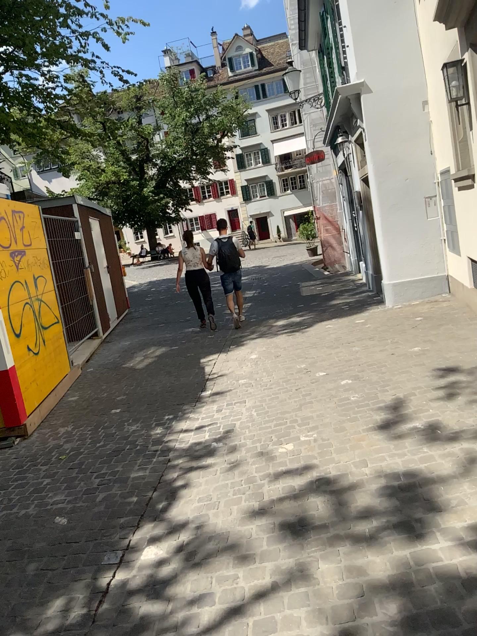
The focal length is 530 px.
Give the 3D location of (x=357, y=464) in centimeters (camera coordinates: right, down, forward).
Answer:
(65, 82, 294)

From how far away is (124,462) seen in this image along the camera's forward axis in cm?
375

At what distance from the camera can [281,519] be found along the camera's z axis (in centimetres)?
259

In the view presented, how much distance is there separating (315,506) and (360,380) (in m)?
1.84

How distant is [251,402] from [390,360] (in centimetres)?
126

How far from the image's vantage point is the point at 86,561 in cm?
262

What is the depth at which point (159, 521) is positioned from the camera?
9.37 ft

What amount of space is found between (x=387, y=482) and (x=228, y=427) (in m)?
1.61

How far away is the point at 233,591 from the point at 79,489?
1.62 metres

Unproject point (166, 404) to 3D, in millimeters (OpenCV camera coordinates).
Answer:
(-674, 820, 4906)

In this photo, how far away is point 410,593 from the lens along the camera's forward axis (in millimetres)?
1900

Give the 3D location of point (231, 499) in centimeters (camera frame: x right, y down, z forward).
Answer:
(-5, 100, 291)

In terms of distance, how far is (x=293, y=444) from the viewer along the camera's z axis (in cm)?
343

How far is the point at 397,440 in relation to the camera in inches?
122

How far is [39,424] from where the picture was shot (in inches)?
191

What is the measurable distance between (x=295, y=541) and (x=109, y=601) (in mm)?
846

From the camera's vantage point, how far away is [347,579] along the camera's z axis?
2059 millimetres
